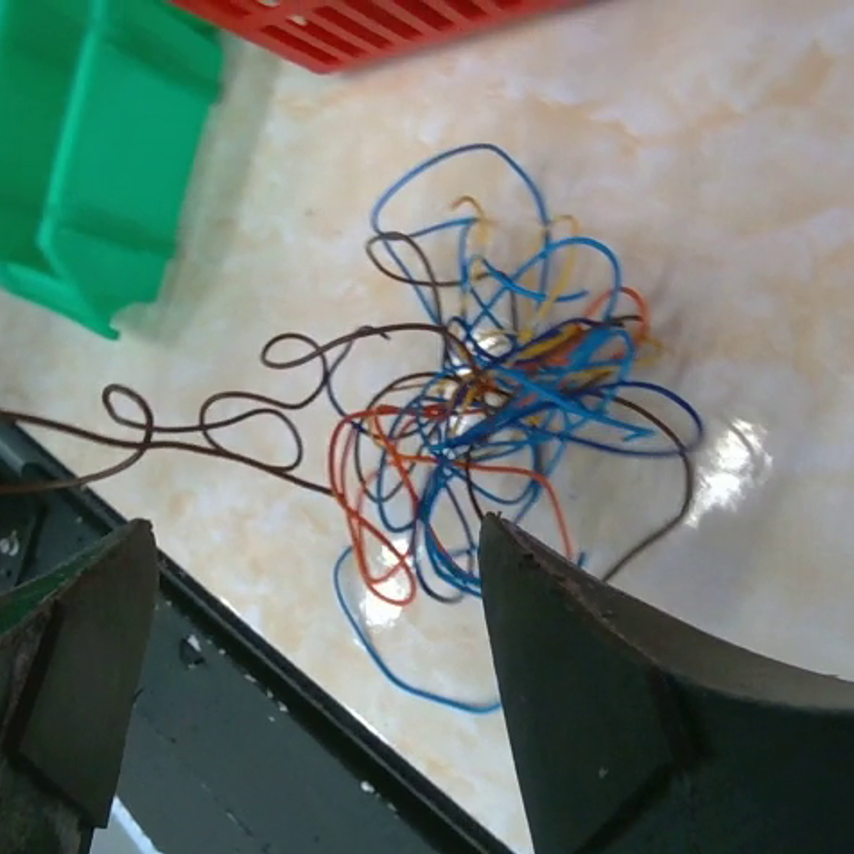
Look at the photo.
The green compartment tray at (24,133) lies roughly 39cm from the fingertips.
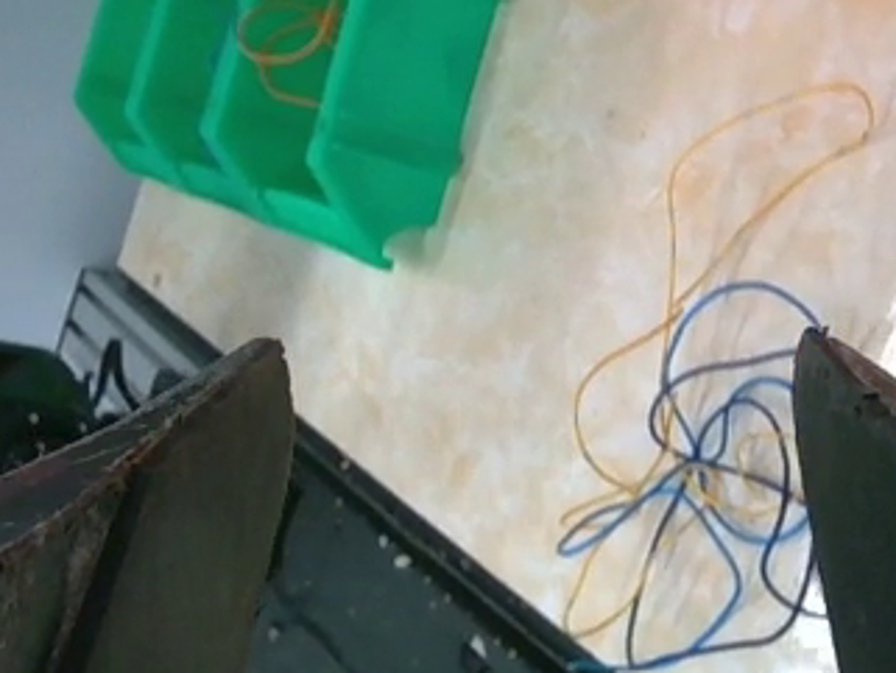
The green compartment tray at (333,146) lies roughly 35cm from the fingertips.
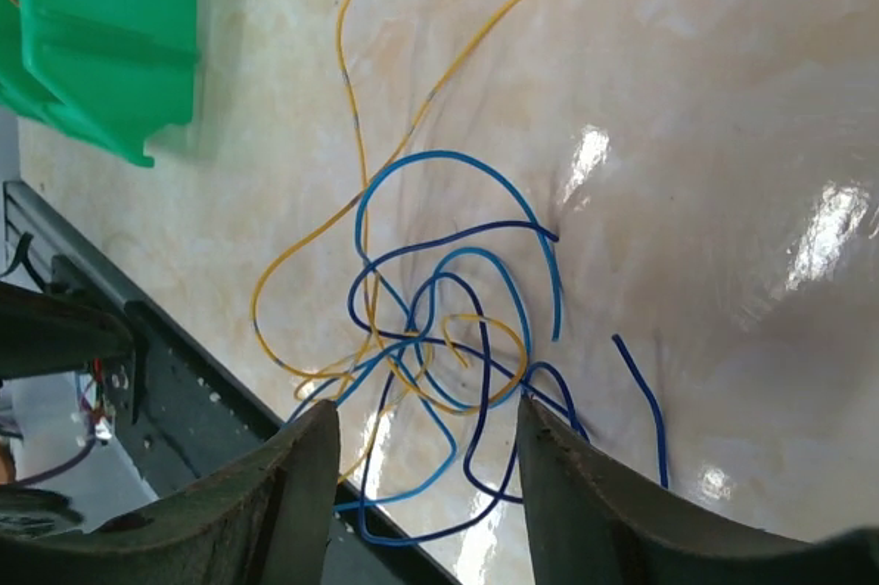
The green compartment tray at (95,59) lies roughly 25cm from the fingertips.
